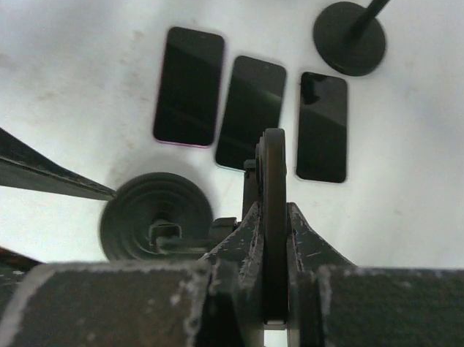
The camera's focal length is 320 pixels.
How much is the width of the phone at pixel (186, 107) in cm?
6.8 cm
